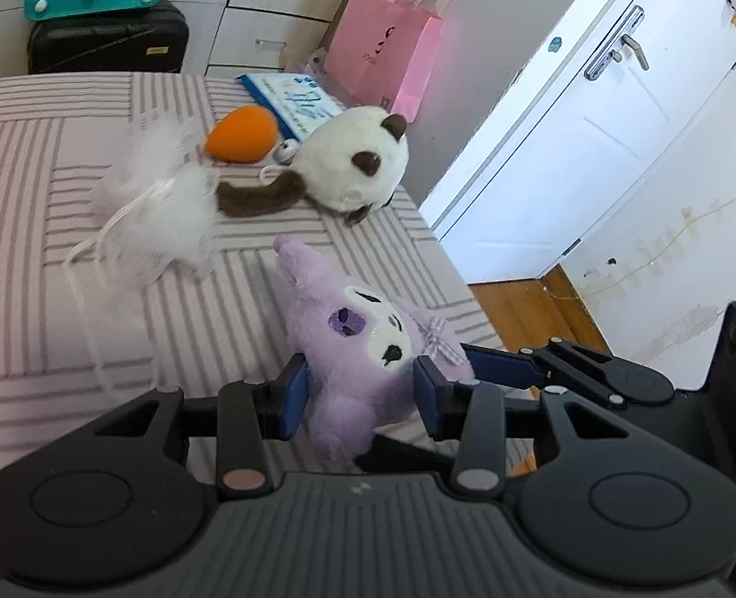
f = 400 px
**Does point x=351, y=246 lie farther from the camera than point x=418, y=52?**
No.

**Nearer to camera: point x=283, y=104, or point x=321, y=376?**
Point x=321, y=376.

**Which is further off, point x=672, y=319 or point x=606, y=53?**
Point x=672, y=319.

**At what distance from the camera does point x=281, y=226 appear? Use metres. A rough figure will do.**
~0.25m.

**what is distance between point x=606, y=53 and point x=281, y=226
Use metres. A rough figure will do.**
~0.79m.

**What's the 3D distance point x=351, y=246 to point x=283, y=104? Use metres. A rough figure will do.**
~0.15m.

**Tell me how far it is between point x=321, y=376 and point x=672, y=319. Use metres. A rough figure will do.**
~1.60m.

